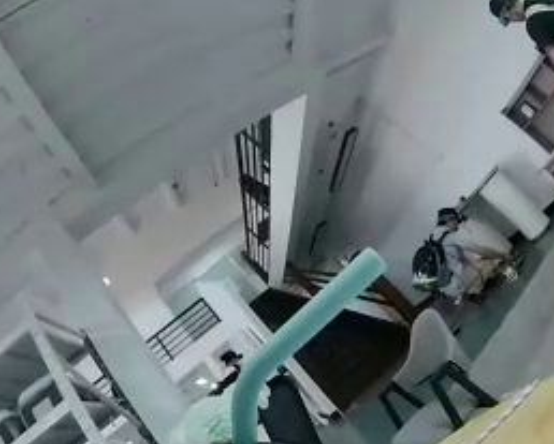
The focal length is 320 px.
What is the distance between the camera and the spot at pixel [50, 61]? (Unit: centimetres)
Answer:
152.8 centimetres
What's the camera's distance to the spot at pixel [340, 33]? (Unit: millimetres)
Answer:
3049 millimetres
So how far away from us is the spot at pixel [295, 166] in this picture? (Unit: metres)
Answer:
4.023 metres
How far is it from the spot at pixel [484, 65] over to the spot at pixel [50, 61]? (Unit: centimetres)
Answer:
345.3 centimetres
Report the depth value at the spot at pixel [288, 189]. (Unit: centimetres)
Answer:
452.4 centimetres
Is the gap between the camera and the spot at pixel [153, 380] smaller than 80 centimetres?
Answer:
no
